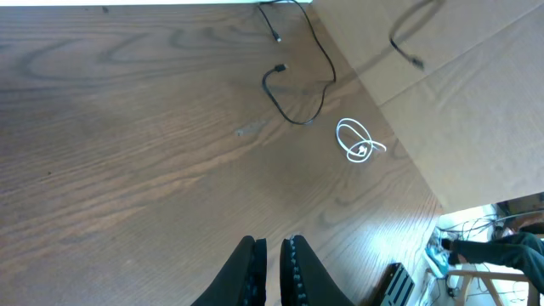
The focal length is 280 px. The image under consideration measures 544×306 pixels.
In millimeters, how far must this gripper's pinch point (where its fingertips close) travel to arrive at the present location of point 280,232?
423

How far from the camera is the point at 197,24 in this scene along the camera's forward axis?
23.19 inches

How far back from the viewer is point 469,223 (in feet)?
9.152

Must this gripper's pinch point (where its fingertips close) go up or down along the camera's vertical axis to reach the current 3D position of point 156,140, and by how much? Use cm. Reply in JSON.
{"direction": "up", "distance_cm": 5.4}

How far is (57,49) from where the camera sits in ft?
1.343

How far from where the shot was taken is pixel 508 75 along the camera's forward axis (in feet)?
2.182

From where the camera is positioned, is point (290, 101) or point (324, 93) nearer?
point (290, 101)

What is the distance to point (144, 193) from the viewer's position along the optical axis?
1.315 ft

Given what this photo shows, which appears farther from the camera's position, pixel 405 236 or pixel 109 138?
pixel 405 236

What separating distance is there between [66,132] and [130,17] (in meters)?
0.256

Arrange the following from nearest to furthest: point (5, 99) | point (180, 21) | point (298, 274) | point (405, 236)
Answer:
point (298, 274) < point (5, 99) < point (180, 21) < point (405, 236)

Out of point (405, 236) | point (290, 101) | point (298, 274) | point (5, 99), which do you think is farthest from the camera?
point (405, 236)

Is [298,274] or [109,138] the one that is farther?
[109,138]

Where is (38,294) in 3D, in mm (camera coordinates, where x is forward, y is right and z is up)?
(300, -258, -155)

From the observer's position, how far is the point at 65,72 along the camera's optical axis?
0.403 m

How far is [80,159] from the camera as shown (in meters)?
0.371

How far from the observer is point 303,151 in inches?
24.45

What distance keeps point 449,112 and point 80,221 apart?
87.8cm

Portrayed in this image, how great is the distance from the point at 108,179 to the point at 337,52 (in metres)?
0.753

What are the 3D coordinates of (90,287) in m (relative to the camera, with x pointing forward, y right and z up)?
(0.326, -0.219, -0.160)

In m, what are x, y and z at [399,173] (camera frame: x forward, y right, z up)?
(0.815, 0.372, -0.060)

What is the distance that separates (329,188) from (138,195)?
1.283 ft

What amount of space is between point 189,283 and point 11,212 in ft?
0.744

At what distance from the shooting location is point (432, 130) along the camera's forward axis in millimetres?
820

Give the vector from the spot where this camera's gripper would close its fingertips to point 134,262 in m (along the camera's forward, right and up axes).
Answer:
(0.266, -0.183, -0.110)

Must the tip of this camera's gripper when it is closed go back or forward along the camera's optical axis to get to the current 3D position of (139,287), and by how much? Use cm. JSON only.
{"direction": "forward", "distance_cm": 25.8}

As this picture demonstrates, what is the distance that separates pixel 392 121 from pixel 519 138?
1.042 ft
